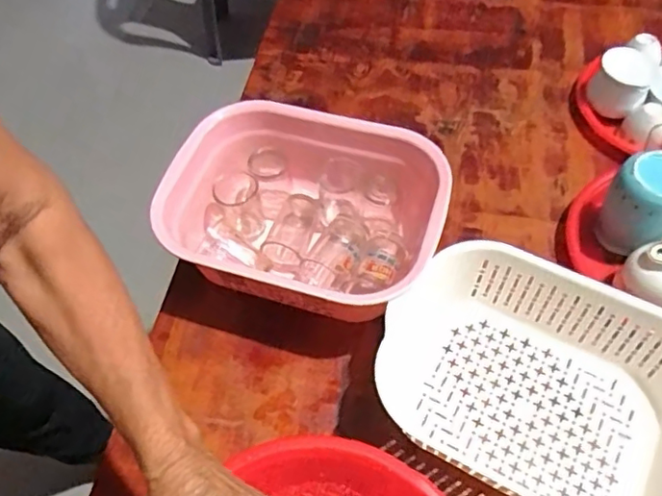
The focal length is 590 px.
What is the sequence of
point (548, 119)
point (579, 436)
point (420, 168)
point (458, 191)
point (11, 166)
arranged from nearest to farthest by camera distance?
point (11, 166) → point (579, 436) → point (420, 168) → point (458, 191) → point (548, 119)

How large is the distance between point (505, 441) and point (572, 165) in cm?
39.4

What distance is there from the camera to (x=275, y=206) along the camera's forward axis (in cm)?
77.4

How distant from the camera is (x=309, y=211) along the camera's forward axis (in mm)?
738

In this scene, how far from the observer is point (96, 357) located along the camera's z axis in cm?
36.3

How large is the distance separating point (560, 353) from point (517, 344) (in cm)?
4.4

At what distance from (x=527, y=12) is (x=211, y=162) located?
0.605 m

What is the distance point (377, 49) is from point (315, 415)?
596mm

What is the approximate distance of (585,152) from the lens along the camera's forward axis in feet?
2.660

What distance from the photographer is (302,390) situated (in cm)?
63.2

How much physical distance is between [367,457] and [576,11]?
2.689ft

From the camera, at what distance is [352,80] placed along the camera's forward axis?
90.8cm

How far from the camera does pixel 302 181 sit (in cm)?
77.0

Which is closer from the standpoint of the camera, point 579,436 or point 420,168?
point 579,436

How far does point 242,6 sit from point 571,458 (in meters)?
1.406

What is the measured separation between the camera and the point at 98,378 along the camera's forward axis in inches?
14.40

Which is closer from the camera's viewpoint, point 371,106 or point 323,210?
point 323,210

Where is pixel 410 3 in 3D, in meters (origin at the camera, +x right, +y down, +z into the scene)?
(0.135, -0.418, 1.018)

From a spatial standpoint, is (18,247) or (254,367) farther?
(254,367)

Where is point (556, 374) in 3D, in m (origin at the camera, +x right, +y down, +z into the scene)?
(0.237, 0.133, 0.631)

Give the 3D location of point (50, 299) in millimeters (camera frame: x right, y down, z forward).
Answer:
(-173, 32, 361)

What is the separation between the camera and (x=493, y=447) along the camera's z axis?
591mm

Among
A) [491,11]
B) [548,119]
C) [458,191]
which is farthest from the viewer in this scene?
[491,11]
